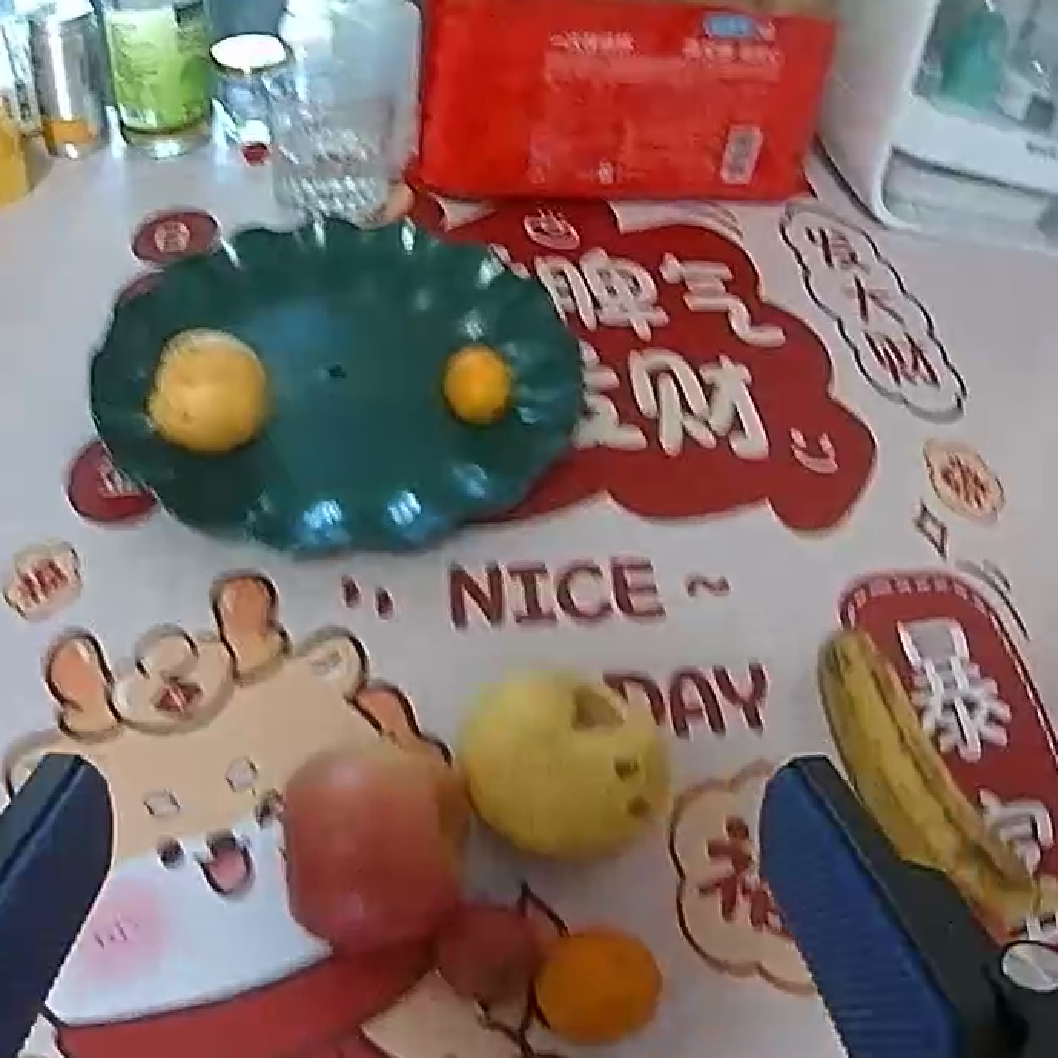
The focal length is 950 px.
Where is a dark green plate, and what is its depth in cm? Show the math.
Pixel: (340, 493)
Edge pixels: (89, 403), (584, 371)
Apparent size = √((584 − 89)² + (403 − 371)²) = 496 px
True size ≈ 23.7 cm
Depth = focal length × true size / apparent size = 950 × 23.7 / 496 = 45.4 cm
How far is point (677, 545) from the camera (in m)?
0.417
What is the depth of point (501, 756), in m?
0.291
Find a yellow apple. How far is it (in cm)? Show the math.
Pixel: (562, 762)
Edge pixels: (456, 766), (670, 766)
Apparent size = 670 − 456 = 214 px
True size ≈ 6.9 cm
Depth = focal length × true size / apparent size = 950 × 6.9 / 214 = 30.6 cm
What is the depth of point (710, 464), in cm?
45.2
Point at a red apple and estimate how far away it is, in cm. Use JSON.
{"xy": [370, 846], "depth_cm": 26.2}
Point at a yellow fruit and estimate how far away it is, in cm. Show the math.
Pixel: (209, 393)
Edge pixels: (196, 451), (225, 333)
Apparent size = √((225 − 196)² + (451 − 333)²) = 122 px
True size ≈ 5.4 cm
Depth = focal length × true size / apparent size = 950 × 5.4 / 122 = 42.0 cm
